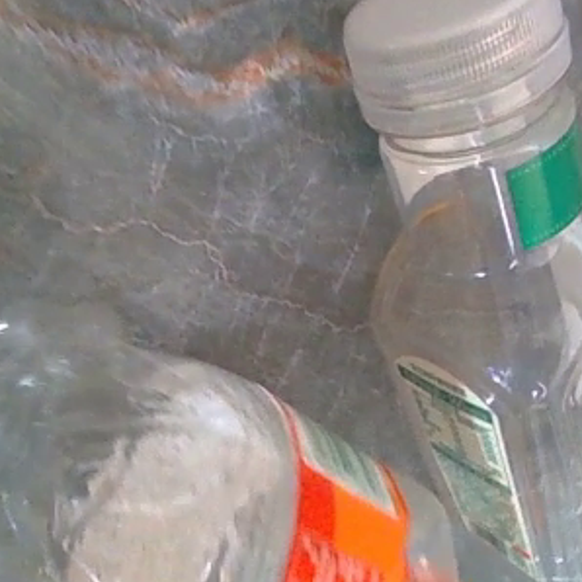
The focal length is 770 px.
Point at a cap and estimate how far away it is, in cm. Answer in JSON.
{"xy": [454, 45], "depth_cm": 13.1}
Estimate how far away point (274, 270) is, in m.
0.173
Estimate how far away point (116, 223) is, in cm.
14.6
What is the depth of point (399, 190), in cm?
16.6
